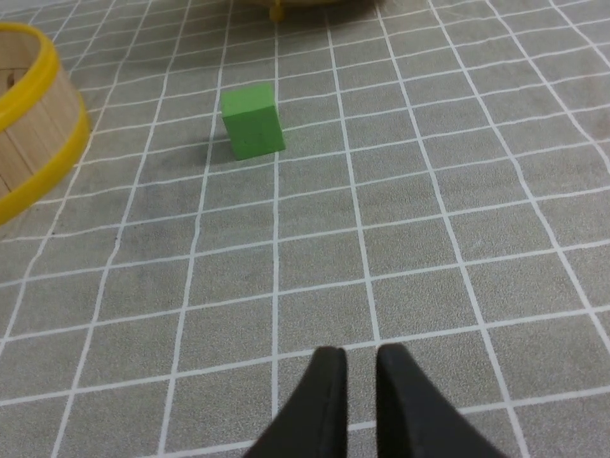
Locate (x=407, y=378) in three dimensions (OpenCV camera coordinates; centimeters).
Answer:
(1.7, 2.5, 9.7)

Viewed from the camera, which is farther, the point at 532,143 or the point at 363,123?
the point at 363,123

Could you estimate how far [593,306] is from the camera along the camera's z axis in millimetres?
259

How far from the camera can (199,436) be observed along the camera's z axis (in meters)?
0.25

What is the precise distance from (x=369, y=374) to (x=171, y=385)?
9.2cm

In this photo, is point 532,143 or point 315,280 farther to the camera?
point 532,143

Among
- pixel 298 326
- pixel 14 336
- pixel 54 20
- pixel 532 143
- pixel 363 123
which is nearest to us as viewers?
pixel 298 326

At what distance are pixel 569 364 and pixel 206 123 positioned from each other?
0.31 meters

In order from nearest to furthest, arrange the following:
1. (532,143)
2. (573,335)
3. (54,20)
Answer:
1. (573,335)
2. (532,143)
3. (54,20)

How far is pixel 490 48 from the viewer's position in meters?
0.46

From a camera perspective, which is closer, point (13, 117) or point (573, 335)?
point (573, 335)

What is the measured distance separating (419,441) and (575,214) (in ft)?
0.86

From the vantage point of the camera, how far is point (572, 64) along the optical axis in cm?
41.6

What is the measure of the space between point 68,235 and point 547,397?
292 mm

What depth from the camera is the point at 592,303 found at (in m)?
0.26

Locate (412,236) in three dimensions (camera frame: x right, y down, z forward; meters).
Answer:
(0.059, 0.004, 0.314)

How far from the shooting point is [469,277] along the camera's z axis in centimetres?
28.5

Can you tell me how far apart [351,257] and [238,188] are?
4.12 inches

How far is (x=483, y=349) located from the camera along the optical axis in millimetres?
253

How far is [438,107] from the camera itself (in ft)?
1.33

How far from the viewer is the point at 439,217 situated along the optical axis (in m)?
0.32

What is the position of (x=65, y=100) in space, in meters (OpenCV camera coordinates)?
(-0.174, -0.093, 0.433)

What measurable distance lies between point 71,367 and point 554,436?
0.734 feet
